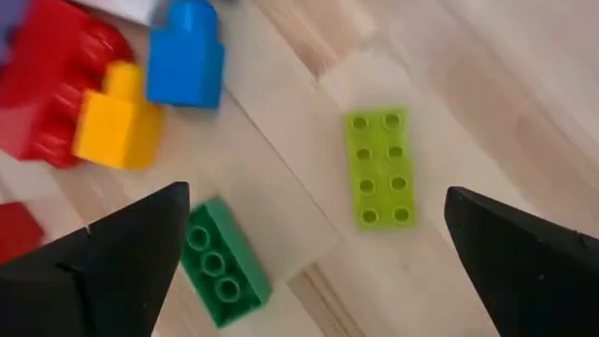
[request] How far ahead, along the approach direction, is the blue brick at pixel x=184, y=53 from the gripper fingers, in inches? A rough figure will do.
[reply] Approx. 4in.
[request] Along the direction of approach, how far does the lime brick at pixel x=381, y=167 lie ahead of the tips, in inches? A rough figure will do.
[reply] About 3in.
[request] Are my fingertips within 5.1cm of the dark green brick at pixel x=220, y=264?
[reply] No
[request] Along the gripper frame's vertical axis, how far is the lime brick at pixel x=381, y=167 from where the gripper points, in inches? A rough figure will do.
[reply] The gripper's vertical error to the lime brick at pixel x=381, y=167, expressed in its own frame, is 1in down.
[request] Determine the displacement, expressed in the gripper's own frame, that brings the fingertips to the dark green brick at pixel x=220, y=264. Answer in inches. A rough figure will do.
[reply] Move the gripper 2in left, 3in down and 3in forward.
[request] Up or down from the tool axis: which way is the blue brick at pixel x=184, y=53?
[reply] In the gripper's frame, pointing straight at the blue brick at pixel x=184, y=53 requires the gripper to move up.
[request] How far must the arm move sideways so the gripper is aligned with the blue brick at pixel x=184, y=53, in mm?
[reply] 63mm left, approximately.
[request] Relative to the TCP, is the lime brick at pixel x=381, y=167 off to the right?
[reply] Yes
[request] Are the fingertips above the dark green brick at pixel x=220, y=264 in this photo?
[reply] Yes.
